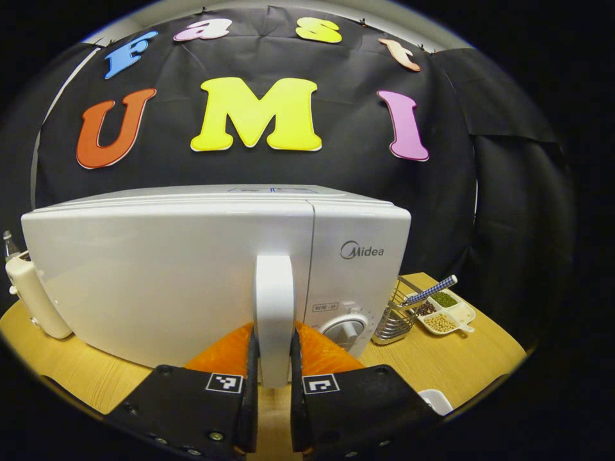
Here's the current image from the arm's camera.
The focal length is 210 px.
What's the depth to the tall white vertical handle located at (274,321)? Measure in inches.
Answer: roughly 3.9 inches
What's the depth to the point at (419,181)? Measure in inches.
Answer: roughly 22.5 inches
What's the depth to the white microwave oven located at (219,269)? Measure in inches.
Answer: roughly 4.3 inches
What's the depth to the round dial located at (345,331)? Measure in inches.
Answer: roughly 5.5 inches
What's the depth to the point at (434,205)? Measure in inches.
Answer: roughly 22.8 inches
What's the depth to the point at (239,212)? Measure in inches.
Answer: roughly 4.1 inches
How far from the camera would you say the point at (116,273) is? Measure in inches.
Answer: roughly 3.7 inches
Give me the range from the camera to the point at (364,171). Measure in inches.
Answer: roughly 21.4 inches
